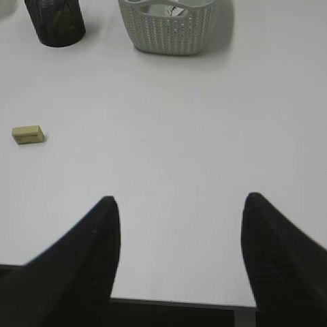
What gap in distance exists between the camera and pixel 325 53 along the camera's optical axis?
0.503 meters

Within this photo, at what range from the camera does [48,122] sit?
45.2 cm

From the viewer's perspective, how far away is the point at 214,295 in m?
0.315

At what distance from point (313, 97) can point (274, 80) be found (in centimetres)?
6.1

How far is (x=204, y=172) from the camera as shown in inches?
15.45

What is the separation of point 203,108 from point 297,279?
39.4cm

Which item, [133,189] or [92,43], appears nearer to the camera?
[133,189]

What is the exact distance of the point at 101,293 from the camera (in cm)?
10.0

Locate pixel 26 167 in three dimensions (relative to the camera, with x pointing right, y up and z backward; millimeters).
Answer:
(-163, -4, -413)

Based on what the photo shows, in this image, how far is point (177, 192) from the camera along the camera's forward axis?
0.379 metres

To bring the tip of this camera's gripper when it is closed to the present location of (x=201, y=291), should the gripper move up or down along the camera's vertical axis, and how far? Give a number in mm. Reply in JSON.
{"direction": "down", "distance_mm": 99}

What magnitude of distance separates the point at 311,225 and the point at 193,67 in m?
0.286

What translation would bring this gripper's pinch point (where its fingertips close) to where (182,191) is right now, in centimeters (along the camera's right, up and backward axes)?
(1.4, -1.1, -25.8)

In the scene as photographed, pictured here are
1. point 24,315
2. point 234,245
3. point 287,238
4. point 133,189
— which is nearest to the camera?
point 24,315

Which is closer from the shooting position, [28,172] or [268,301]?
[268,301]

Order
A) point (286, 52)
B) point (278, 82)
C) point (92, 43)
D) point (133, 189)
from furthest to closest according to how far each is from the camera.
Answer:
1. point (92, 43)
2. point (286, 52)
3. point (278, 82)
4. point (133, 189)

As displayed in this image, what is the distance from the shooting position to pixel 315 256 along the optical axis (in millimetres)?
78

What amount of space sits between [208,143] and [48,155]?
197mm

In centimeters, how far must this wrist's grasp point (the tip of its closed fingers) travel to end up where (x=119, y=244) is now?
2.4

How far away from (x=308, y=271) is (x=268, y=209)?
32 millimetres

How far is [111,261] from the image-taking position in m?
0.109

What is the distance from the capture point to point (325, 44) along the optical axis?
20.29 inches

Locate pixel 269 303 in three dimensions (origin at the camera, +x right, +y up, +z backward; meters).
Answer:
(0.029, -0.039, -0.093)

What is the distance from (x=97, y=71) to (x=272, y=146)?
0.918 ft

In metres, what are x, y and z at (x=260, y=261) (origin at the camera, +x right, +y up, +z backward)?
(0.029, -0.029, -0.099)

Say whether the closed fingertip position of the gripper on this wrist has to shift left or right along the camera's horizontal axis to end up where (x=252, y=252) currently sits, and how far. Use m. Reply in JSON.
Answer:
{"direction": "right", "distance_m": 0.022}

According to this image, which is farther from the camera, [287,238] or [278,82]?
[278,82]
